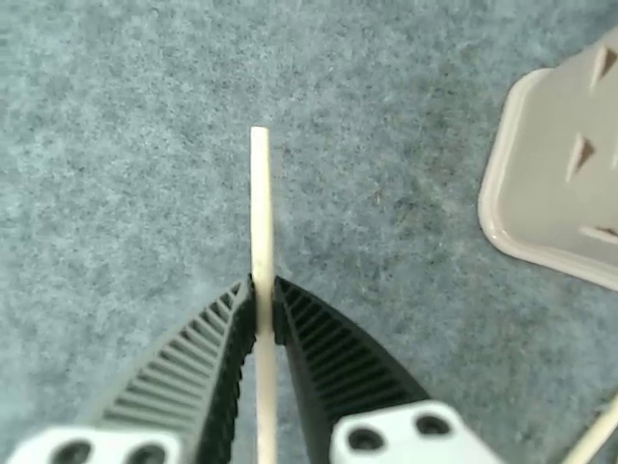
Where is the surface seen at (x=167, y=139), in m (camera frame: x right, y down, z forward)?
(-0.051, -0.034, 0.156)

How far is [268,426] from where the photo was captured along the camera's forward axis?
0.14m

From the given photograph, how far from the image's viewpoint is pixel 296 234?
0.516ft

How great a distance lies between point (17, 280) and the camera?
148 millimetres

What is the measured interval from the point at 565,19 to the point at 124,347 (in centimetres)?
20.8

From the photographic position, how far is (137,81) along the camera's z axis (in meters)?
0.16

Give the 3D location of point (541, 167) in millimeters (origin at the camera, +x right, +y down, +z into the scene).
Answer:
(76, -22, 144)

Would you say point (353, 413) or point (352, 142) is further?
point (352, 142)

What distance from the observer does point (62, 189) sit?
152mm

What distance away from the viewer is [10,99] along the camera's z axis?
0.506ft

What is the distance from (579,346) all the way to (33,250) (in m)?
0.20

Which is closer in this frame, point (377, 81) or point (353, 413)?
point (353, 413)

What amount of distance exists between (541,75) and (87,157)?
16.9 cm

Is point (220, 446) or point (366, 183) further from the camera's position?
point (366, 183)

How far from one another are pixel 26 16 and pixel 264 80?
0.293 feet

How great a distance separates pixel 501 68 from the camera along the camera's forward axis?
0.17 m

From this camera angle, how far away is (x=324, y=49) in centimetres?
16.5

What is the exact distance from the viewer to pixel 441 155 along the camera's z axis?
0.16 metres

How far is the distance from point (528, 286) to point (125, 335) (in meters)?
0.14

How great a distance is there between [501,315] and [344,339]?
3.42 inches

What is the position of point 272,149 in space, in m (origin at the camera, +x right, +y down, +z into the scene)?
(-0.013, -0.031, 0.159)
